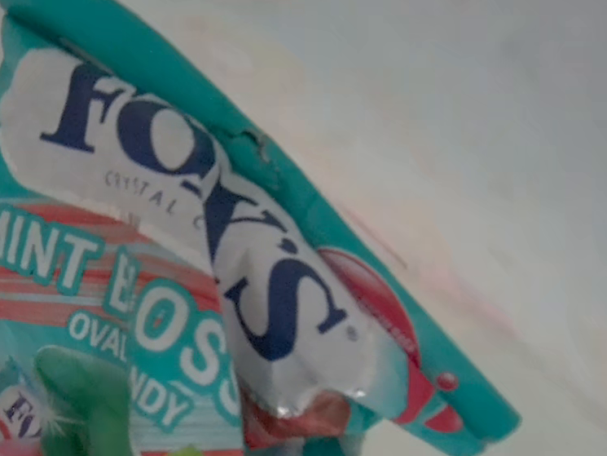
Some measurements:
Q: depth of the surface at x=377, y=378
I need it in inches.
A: 4.1in
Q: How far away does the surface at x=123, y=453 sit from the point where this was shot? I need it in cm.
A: 8.9cm
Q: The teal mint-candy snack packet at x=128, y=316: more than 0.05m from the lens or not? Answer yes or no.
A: yes
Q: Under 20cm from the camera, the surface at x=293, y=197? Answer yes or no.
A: yes
